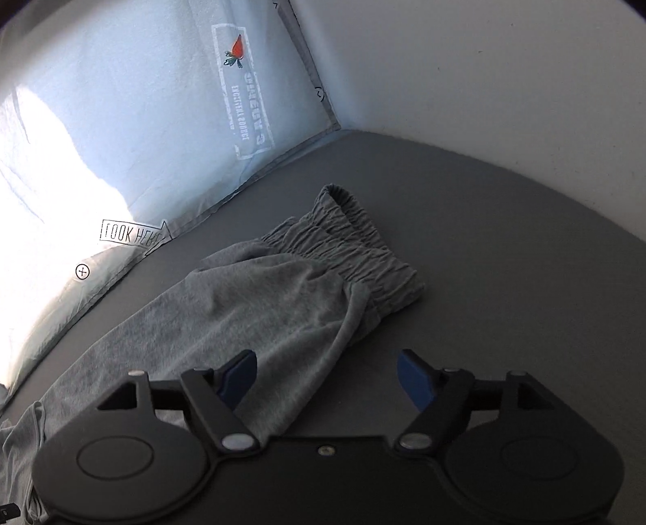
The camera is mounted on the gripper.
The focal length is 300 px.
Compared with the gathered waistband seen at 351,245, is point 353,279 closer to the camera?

Yes

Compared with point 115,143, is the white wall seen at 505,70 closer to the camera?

Yes

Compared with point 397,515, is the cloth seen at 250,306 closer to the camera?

No

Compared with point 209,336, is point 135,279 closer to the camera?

No

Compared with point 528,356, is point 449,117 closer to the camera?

No

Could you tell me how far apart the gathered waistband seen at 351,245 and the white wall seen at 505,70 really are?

22.5 cm

